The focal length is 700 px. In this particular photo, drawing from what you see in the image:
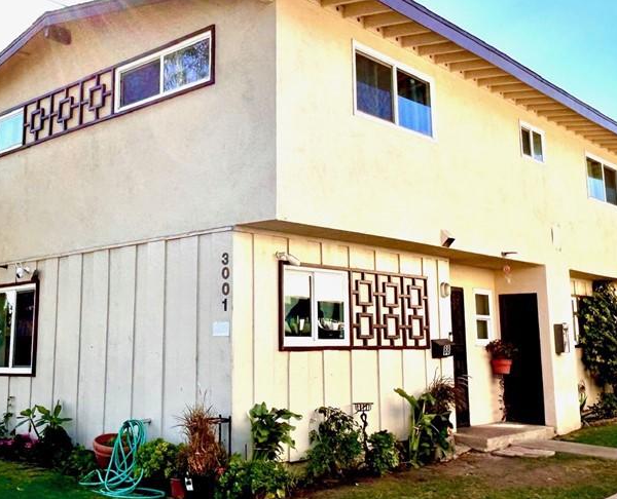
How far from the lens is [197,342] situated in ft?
25.5

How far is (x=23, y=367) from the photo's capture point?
10.5m

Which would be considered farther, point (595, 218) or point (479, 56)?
point (595, 218)

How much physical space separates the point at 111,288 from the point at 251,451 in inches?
121

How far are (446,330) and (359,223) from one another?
2.99m

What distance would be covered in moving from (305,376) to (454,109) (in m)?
4.65

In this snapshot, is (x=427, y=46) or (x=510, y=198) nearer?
(x=427, y=46)

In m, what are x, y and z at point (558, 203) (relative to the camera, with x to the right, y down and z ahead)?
(4.55, -0.84, 12.67)

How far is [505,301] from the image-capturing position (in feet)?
41.5

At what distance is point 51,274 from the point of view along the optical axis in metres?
10.2

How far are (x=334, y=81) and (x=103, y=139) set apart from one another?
3468 millimetres

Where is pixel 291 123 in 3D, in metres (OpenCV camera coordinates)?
(-0.18, -1.36, 7.48)

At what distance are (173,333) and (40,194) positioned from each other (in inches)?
158

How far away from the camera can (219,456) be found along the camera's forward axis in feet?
23.1

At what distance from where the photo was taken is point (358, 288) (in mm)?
8991

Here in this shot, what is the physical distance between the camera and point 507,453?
33.2 feet

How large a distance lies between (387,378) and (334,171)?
2.98 metres

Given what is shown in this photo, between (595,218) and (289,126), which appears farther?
(595,218)

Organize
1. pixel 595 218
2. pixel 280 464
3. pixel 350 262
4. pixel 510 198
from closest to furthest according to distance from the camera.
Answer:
1. pixel 280 464
2. pixel 350 262
3. pixel 510 198
4. pixel 595 218

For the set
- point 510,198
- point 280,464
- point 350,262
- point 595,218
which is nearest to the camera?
point 280,464

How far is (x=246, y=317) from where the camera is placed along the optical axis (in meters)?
7.55

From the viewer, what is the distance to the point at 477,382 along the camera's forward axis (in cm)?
1194

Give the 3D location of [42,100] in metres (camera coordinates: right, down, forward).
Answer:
(-4.23, -2.38, 10.95)
